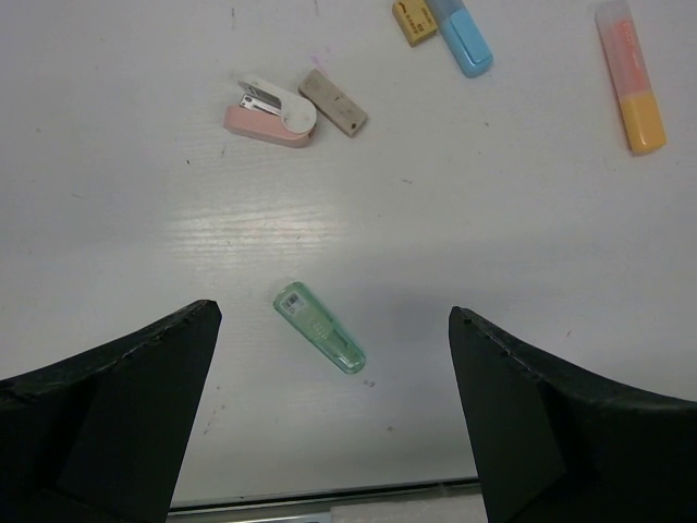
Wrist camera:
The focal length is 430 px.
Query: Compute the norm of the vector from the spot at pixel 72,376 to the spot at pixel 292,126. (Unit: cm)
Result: 25.3 centimeters
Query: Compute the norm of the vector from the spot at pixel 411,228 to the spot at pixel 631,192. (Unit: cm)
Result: 17.9 centimeters
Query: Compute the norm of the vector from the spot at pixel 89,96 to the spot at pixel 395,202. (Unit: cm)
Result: 24.7 centimeters
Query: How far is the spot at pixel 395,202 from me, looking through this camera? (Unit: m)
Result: 0.332 meters
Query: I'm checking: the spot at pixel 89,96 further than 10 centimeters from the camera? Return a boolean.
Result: true
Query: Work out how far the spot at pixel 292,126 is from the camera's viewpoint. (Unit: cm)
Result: 30.3 centimeters
